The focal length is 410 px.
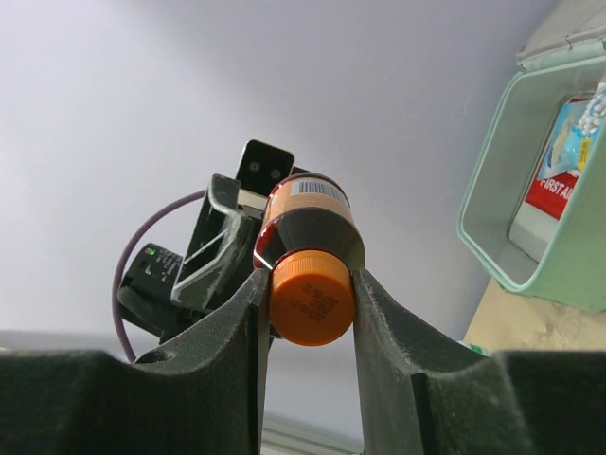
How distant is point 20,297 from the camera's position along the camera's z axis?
31.44 inches

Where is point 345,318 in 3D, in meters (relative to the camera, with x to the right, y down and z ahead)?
(0.010, 0.021, 0.096)

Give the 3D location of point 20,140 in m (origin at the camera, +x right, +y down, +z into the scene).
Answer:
(-0.469, -0.144, 0.695)

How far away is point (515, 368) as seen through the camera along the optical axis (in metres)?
0.032

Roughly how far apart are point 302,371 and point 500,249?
0.548m

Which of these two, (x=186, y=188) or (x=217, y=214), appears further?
(x=186, y=188)

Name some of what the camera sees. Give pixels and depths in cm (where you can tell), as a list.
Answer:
- red pouch (557, 179)
- orange cap (312, 301): 10.8 cm

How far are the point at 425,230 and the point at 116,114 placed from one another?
0.524 meters

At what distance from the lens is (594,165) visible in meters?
0.318

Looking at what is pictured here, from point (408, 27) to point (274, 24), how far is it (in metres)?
0.189

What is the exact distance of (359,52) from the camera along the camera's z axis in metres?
0.587

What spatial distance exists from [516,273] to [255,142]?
1.032ft

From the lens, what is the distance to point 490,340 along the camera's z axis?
56.9 cm

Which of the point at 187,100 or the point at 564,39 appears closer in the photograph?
the point at 564,39

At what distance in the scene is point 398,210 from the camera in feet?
2.137

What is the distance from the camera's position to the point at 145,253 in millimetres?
339

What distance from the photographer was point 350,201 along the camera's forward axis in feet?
2.153

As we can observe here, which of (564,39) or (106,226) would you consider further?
(106,226)
